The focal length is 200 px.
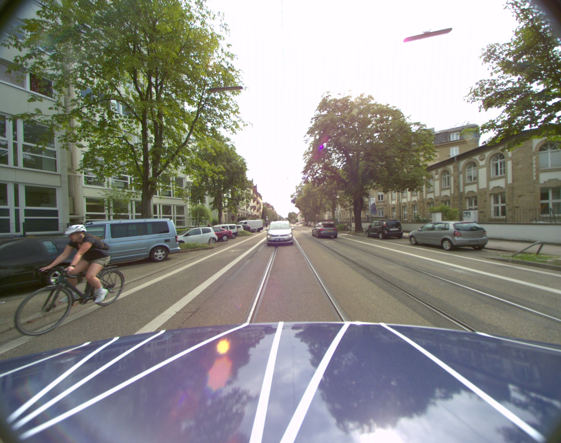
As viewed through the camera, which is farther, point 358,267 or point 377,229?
point 377,229

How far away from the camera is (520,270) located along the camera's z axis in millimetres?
6269

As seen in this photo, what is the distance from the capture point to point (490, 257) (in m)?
8.14

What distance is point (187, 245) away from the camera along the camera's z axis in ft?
41.5

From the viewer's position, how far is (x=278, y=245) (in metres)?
14.5

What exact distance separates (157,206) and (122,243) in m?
17.6

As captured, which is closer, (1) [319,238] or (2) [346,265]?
(2) [346,265]

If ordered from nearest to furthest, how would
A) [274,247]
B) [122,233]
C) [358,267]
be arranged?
[358,267] < [122,233] < [274,247]

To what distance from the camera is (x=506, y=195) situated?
16.7 meters

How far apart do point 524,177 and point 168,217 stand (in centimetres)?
3754

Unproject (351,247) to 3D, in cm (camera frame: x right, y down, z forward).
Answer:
(432, 146, 1210)

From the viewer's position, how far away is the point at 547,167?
15157 millimetres

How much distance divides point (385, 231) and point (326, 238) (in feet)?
16.4

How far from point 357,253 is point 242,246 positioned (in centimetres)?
831

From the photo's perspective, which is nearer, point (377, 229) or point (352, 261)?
point (352, 261)

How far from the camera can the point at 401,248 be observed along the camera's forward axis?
11.6 meters

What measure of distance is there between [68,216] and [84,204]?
15.3ft

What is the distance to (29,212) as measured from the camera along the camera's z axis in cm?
1136

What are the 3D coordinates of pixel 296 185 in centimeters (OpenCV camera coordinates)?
(536, -1372, 7044)

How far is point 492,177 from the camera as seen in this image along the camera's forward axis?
59.2ft

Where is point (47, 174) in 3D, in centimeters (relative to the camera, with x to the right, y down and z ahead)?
(-1414, -296, 1187)

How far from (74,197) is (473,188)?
3643 centimetres

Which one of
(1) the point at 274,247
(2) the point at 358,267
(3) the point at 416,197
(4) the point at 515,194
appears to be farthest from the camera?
(3) the point at 416,197
